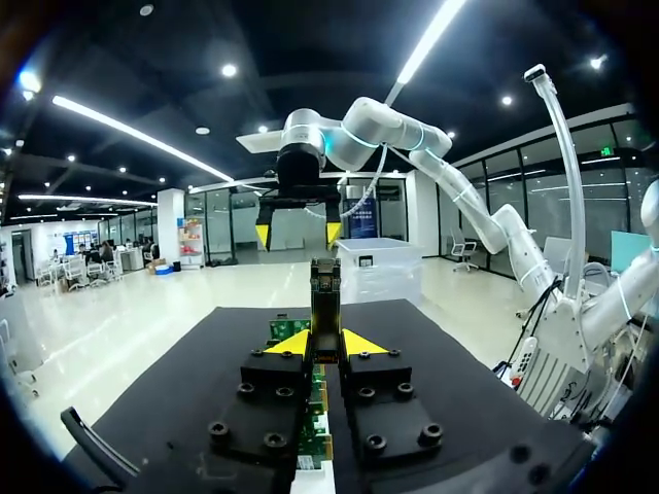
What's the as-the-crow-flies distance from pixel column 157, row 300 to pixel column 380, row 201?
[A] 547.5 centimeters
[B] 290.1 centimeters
A
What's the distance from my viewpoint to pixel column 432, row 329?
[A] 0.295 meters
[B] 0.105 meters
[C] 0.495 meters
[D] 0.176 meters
C
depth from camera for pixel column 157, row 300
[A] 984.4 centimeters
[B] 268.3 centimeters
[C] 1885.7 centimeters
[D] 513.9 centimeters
B
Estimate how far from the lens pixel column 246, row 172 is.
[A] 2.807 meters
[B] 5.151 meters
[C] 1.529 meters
B
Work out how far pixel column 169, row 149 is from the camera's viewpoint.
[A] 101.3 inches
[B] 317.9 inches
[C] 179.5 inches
A
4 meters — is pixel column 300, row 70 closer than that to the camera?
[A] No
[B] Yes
B
